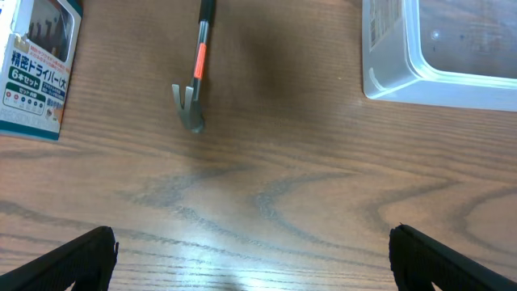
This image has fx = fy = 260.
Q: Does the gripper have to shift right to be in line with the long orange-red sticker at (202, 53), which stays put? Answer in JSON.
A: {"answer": false}
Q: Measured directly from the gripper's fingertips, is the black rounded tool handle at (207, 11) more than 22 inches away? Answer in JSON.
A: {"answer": false}
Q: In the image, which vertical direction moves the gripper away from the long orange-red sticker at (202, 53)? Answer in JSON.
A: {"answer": "down"}
